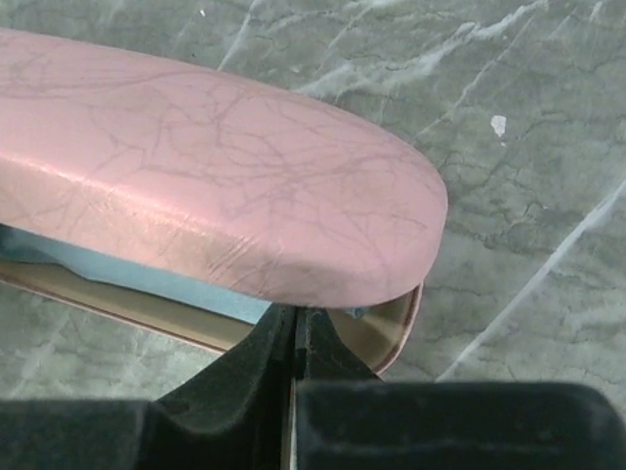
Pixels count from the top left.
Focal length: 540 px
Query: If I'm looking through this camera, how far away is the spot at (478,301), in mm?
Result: 147 millimetres
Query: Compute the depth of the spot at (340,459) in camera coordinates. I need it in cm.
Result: 3.2 centimetres
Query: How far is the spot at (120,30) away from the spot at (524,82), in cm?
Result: 11.5 centimetres
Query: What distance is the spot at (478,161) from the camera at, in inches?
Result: 5.6 inches
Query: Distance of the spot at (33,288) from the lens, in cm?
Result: 17.5 centimetres
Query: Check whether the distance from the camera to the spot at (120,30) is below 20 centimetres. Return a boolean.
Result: true
